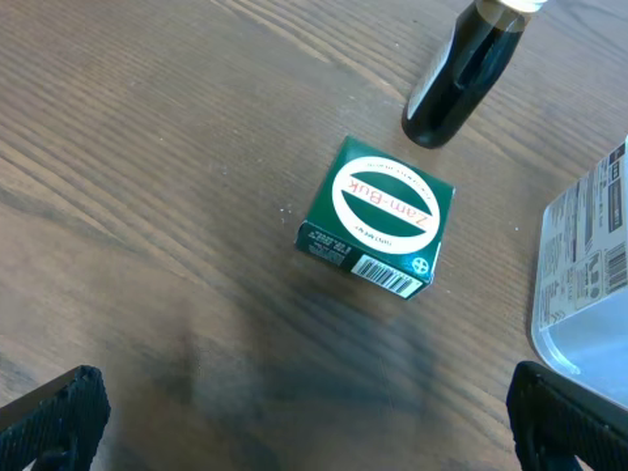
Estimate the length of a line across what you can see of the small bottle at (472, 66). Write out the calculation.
Actual size ≈ 3.4 cm
Edges: (442, 47), (496, 81)
Apparent size = sqrt((496 - 442)^2 + (81 - 47)^2) = 64 px
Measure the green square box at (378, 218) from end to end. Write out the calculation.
Actual size ≈ 6.4 cm
Edges: (318, 190), (440, 247)
Apparent size = sqrt((440 - 318)^2 + (247 - 190)^2) = 135 px
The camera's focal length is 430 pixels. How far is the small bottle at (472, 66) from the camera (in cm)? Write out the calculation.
Distance from the camera = focal length * actual size / apparent size = 430 * 3.4 / 64 = 22.8 cm
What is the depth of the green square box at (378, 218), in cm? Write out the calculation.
Distance from the camera = focal length * actual size / apparent size = 430 * 6.4 / 135 = 20.4 cm
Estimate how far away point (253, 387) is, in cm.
17.7
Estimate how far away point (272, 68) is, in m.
0.272
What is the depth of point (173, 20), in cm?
27.2
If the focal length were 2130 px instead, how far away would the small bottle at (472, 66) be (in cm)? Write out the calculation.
Distance from the camera = focal length * actual size / apparent size = 2130 * 3.4 / 64 = 113.2 cm
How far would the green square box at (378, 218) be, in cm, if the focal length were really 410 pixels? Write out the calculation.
Distance from the camera = focal length * actual size / apparent size = 410 * 6.4 / 135 = 19.4 cm
